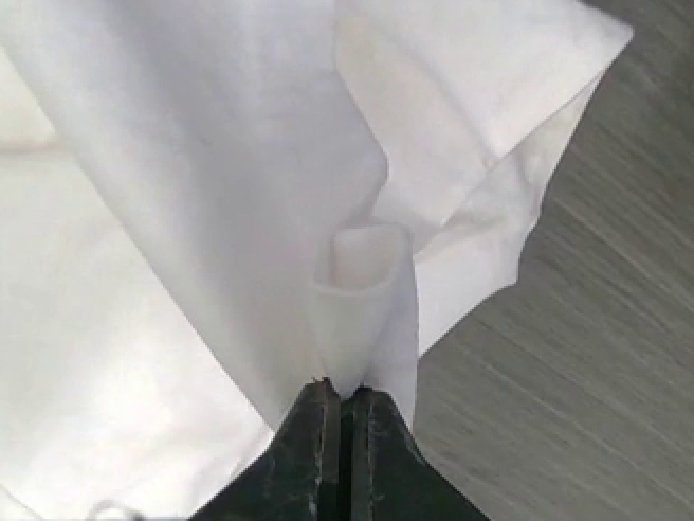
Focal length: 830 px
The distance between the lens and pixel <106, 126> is 7.9 inches.
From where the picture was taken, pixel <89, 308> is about 11.1 inches away.
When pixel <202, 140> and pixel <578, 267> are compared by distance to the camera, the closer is pixel <202, 140>.
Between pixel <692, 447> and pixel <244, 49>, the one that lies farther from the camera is pixel <692, 447>.
